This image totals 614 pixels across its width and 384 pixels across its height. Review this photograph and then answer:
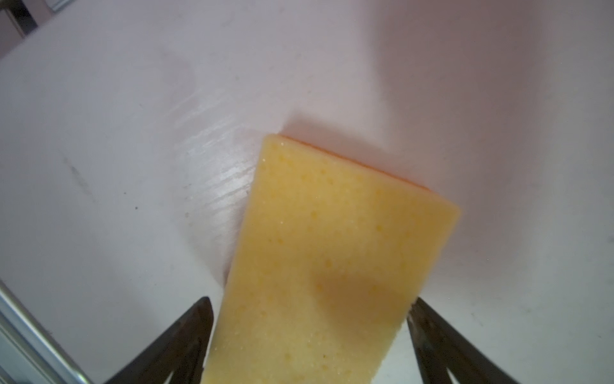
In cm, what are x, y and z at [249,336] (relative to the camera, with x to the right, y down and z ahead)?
(-2.2, 5.3, 8.2)

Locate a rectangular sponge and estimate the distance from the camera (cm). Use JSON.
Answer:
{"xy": [326, 252], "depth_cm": 7.4}

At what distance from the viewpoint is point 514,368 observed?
0.371ft

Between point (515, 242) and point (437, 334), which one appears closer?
point (437, 334)

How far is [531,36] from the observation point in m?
0.075

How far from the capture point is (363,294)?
0.077 metres

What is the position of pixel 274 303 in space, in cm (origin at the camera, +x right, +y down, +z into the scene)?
(-1.2, 3.9, 7.8)

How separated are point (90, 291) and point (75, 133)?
0.243ft

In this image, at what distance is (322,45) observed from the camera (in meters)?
0.078

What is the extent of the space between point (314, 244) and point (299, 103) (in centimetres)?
5.0

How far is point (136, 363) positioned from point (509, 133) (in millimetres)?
146

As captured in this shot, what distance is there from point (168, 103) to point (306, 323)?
3.76 inches

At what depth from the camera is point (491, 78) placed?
0.258 feet

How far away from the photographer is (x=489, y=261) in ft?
0.321

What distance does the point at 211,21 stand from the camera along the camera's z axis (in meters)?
0.077

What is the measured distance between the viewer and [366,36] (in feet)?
0.251
